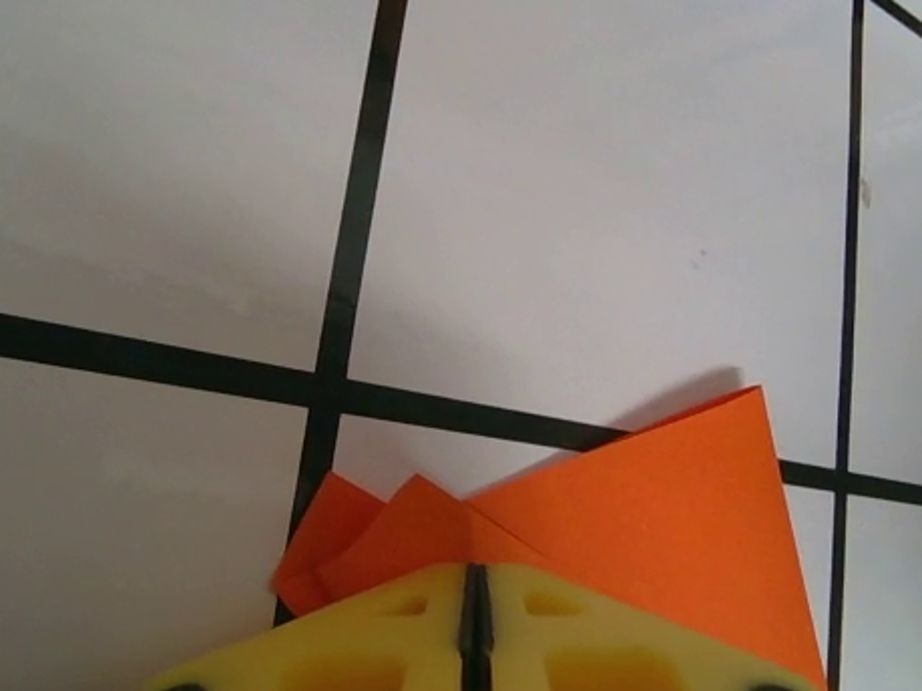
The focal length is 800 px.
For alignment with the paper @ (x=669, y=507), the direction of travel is right.
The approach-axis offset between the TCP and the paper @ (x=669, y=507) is 0.022 metres.
